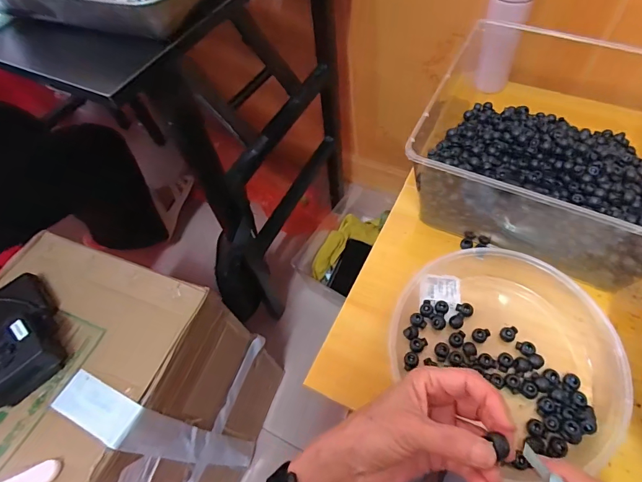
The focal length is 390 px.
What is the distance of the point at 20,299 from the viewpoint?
55.8 centimetres

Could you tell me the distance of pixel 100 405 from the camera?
0.471 meters

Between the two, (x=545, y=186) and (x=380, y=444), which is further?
(x=545, y=186)

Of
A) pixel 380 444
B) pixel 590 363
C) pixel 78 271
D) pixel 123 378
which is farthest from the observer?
pixel 78 271

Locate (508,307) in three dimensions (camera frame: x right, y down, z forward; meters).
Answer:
(0.222, 0.076, 0.443)

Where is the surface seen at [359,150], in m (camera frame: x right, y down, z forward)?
(0.111, -0.256, 1.053)

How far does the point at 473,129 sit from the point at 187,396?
541 millimetres

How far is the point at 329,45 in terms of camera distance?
686mm

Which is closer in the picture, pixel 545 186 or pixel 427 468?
pixel 427 468

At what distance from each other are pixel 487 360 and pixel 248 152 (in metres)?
0.438

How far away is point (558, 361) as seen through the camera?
0.409 m

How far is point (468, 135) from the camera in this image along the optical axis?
0.513 m

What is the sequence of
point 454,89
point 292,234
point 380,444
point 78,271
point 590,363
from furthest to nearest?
point 292,234 → point 454,89 → point 78,271 → point 590,363 → point 380,444

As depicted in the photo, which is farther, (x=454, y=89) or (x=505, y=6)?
(x=454, y=89)

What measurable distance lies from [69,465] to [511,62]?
79.6 cm

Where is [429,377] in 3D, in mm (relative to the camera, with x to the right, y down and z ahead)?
(83, 100, 291)

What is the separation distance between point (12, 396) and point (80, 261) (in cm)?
16.8

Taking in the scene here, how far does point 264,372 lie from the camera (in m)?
0.801

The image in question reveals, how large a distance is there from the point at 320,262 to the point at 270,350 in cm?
23.9

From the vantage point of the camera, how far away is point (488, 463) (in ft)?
0.768

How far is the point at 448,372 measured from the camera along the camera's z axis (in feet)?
0.942

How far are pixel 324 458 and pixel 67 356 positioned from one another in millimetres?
370

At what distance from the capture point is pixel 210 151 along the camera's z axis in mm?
515
